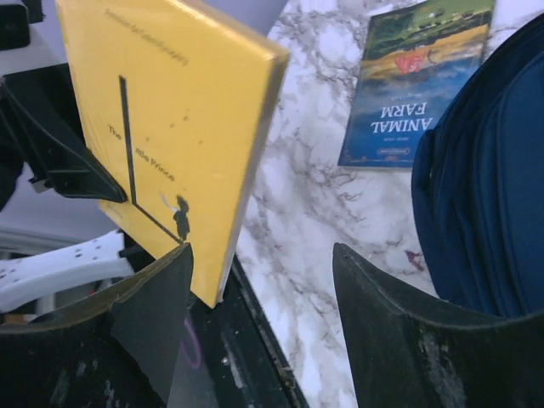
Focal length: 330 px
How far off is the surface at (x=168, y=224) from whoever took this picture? About 238 mm.
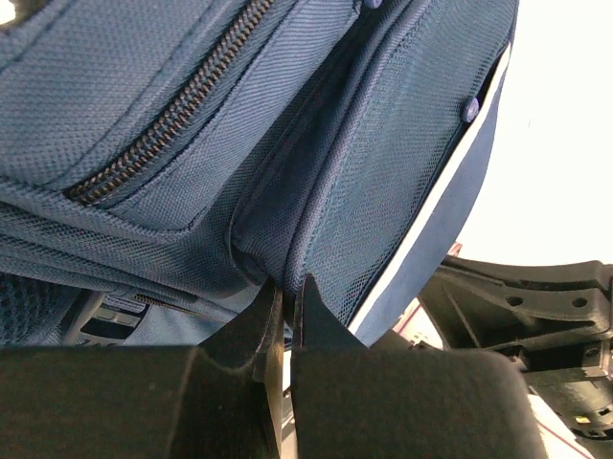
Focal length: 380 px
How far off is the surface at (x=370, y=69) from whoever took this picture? About 124 mm.
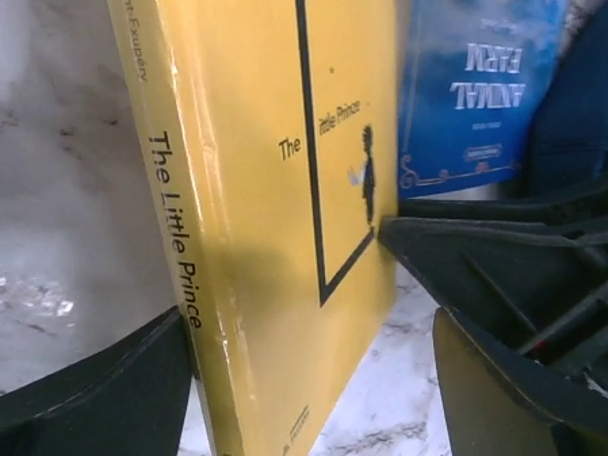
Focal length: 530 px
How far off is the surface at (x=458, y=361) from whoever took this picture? About 113 mm.
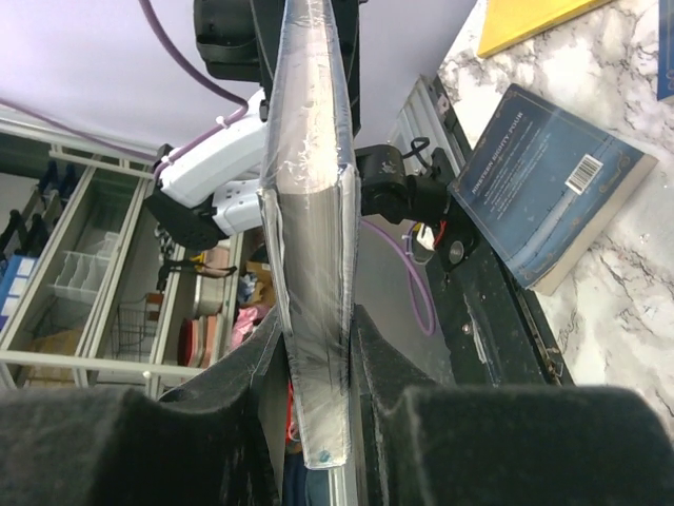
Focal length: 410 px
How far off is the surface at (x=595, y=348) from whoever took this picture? About 341 mm.
